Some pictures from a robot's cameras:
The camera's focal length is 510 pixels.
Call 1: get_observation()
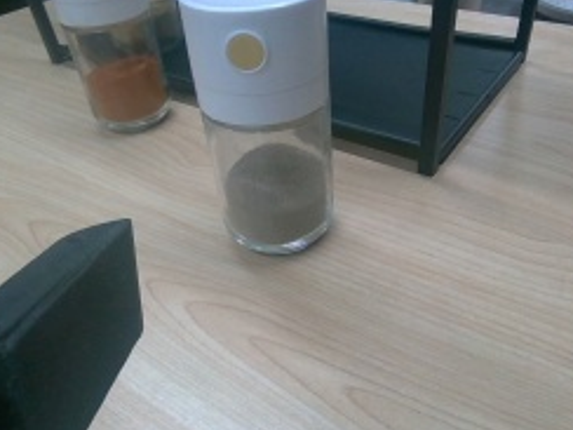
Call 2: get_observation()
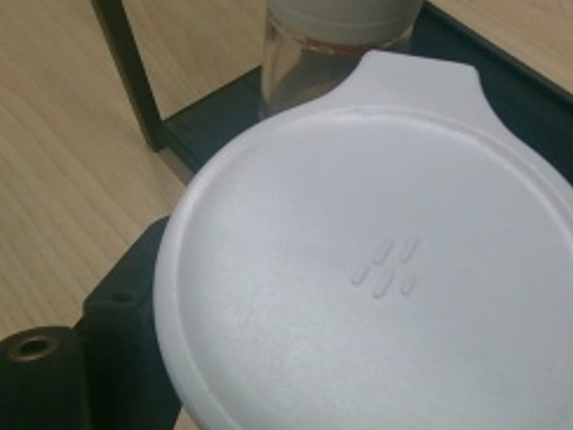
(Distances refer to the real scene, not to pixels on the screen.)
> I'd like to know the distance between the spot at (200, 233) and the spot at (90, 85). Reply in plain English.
Just about 32.6 centimetres.
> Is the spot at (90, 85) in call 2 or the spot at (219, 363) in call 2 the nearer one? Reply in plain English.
It's the spot at (219, 363) in call 2.
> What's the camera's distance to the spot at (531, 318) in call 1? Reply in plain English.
Close to 23.5 centimetres.
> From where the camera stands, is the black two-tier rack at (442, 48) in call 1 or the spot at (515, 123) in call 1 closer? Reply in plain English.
The black two-tier rack at (442, 48) in call 1 is nearer.
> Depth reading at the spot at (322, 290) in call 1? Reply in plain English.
I'd estimate 26.2 centimetres.
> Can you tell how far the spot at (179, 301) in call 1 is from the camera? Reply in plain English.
About 26.4 centimetres from the camera.
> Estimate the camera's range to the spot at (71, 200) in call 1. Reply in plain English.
Approximately 34.2 centimetres.
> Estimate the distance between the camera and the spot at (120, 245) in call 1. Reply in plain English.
Approximately 8.9 centimetres.
